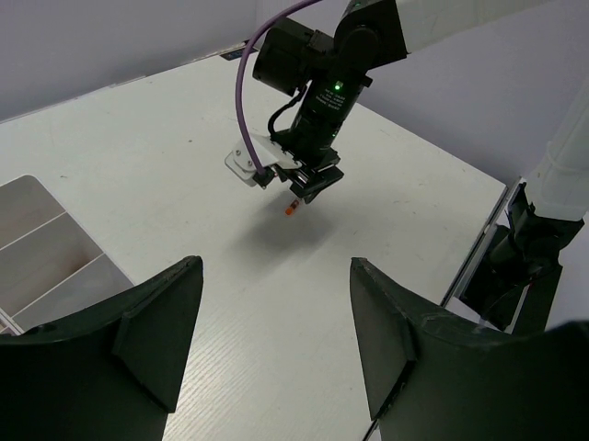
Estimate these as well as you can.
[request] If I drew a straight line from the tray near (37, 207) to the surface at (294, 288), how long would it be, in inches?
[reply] 12.1
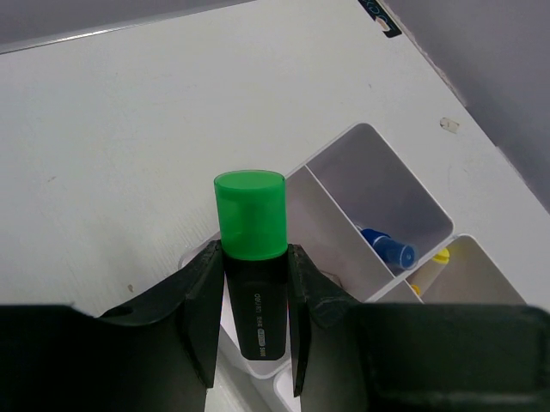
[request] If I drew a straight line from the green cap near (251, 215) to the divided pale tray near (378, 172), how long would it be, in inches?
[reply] 5.8
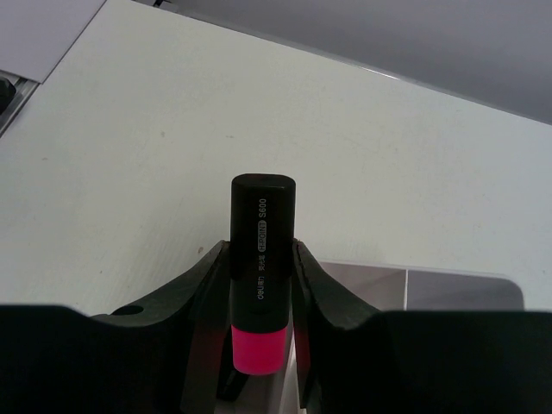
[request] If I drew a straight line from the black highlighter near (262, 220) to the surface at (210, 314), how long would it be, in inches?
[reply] 2.0
